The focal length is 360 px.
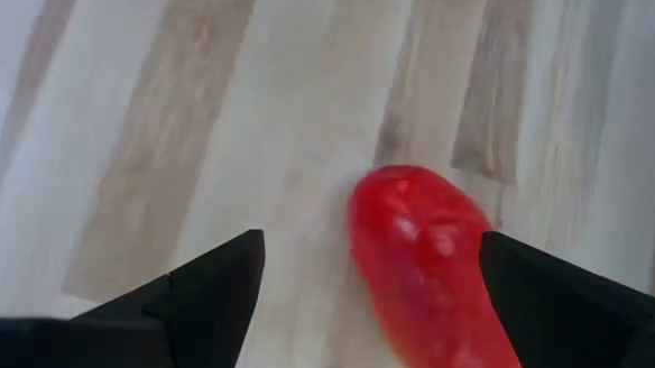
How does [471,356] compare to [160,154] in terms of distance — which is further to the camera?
[160,154]

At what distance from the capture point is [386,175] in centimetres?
16.3

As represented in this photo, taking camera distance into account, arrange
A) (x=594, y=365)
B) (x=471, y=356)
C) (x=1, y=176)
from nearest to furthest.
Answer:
(x=594, y=365) → (x=471, y=356) → (x=1, y=176)

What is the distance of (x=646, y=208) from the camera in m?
0.21

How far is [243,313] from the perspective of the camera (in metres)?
0.09

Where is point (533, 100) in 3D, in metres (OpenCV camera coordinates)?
(0.123, -0.050, 0.212)

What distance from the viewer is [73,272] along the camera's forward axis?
18.2 cm

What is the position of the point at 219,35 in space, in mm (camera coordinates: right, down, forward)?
(-60, -82, 202)

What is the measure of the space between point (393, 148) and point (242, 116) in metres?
0.08

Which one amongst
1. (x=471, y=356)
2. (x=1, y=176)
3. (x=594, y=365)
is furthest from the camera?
(x=1, y=176)

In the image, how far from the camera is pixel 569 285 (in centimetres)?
6.9

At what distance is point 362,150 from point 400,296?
84 mm

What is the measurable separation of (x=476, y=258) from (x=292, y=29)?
15.4 centimetres

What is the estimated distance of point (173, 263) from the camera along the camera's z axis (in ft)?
0.61

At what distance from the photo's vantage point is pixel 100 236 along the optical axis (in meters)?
0.18

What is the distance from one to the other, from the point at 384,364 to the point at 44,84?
228 mm

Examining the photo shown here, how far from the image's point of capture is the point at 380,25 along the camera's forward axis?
21.1cm

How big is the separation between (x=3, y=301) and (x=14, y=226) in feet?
0.12

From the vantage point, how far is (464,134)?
8.14 inches

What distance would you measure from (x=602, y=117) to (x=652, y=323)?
207 mm

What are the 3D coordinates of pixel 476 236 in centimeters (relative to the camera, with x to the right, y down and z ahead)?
(6.1, 2.1, 14.7)

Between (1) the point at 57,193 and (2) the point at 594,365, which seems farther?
(1) the point at 57,193

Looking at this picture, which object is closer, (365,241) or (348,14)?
(365,241)
